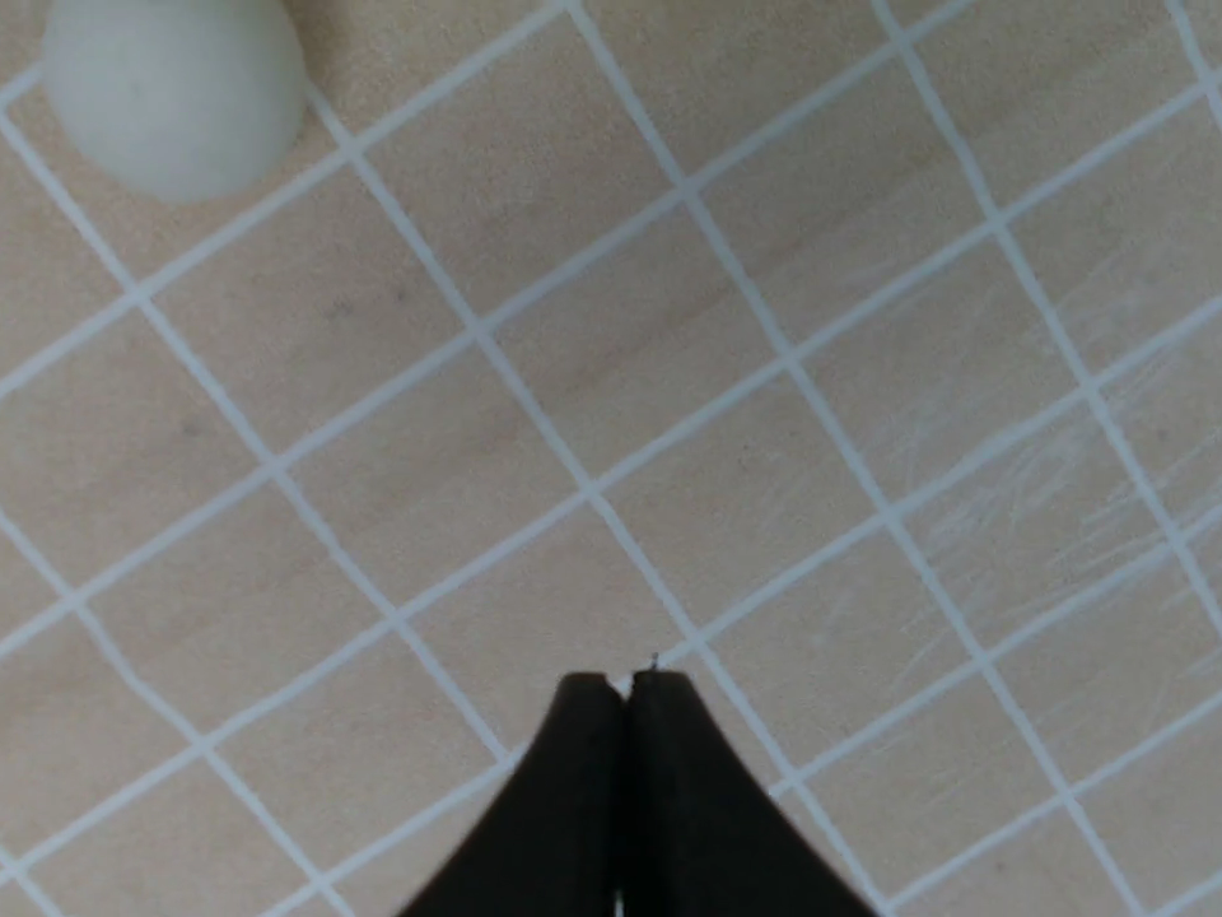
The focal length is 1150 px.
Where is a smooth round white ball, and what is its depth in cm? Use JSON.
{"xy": [173, 74], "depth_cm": 16.7}
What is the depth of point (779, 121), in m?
0.213
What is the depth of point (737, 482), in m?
0.229
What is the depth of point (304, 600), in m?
0.226
